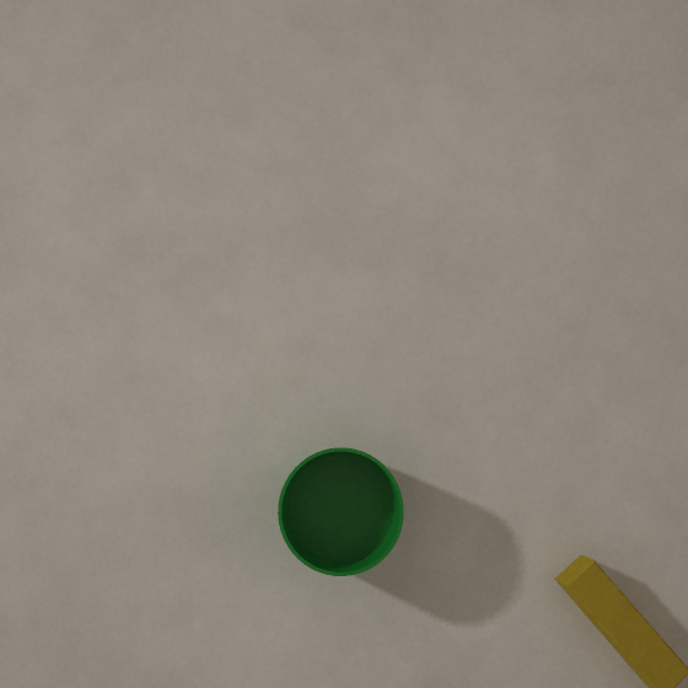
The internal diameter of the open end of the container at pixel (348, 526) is 0.046 m.
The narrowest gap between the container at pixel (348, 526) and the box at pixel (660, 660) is 0.072 m.
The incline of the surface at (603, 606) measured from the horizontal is 0°.
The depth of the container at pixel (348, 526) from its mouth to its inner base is 0.026 m.
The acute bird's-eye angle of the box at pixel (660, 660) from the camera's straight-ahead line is 42°.
